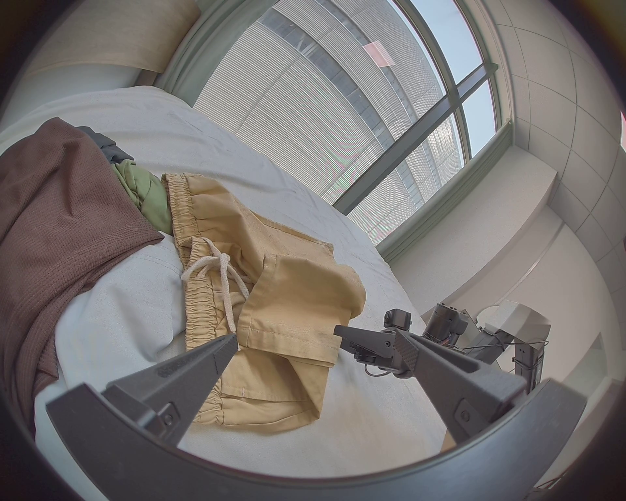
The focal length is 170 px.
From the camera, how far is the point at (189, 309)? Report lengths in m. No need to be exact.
About 0.13 m
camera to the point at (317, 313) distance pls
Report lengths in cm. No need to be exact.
About 22 cm
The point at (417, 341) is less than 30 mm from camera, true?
No
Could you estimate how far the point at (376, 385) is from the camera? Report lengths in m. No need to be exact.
About 0.26 m
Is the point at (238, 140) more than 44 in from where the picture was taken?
No
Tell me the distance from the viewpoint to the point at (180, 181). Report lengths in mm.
About 185 mm
